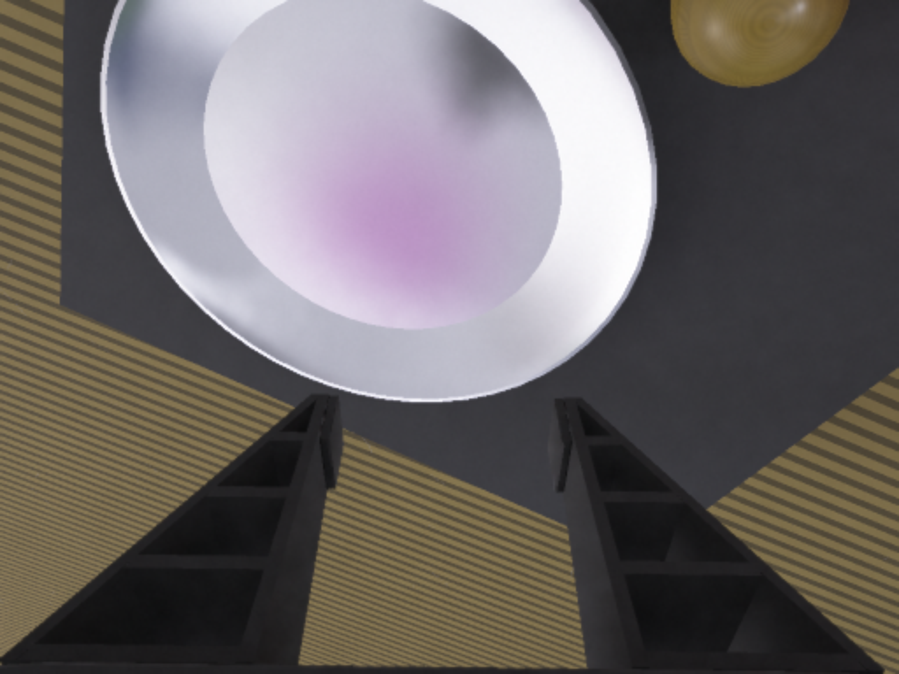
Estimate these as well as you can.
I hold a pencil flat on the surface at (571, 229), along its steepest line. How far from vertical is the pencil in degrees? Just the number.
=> 68
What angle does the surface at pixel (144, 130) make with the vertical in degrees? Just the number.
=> 65
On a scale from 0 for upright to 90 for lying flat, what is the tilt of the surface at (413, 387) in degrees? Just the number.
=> 60
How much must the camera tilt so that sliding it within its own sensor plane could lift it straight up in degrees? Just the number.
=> 48
